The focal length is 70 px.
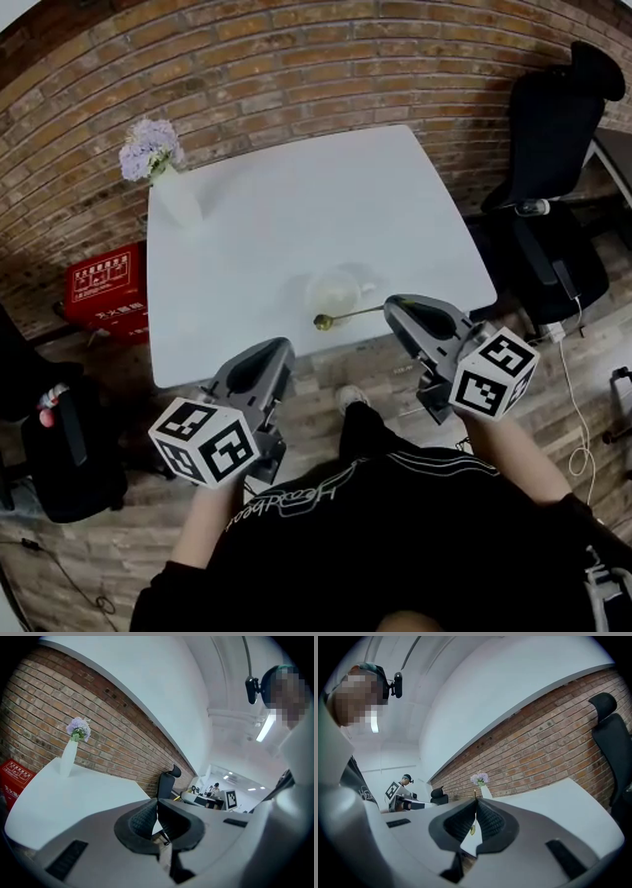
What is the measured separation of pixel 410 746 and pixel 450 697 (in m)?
2.657

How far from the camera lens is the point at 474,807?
0.099m

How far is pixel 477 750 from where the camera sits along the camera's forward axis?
91.0cm

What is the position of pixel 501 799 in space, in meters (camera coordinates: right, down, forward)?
(0.266, 0.381, 0.685)

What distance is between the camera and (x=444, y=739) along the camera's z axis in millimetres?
1148

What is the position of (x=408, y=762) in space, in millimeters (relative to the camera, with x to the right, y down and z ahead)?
(-2434, 22, 2172)

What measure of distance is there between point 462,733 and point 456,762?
1.722 ft

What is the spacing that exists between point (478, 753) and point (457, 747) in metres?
0.268

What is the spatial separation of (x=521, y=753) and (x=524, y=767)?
0.129 m

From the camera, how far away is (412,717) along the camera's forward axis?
162.4cm

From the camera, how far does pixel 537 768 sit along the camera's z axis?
511 mm

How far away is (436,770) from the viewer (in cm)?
149.0

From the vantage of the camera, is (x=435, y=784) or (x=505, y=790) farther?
(x=435, y=784)

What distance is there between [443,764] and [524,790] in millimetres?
1234

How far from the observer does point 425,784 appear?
2228 mm

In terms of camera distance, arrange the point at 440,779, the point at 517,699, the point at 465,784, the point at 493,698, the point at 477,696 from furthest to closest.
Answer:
the point at 440,779 → the point at 465,784 → the point at 477,696 → the point at 493,698 → the point at 517,699

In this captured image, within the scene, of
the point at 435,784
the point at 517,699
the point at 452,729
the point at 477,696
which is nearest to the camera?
the point at 517,699

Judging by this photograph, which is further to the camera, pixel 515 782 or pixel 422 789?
pixel 422 789

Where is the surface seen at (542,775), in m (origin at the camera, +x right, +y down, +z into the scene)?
(0.550, 0.115, 0.488)

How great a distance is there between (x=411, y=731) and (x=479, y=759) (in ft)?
9.201

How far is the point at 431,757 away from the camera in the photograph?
62.27 inches

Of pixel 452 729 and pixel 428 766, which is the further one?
pixel 428 766

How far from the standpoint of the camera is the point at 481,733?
733mm
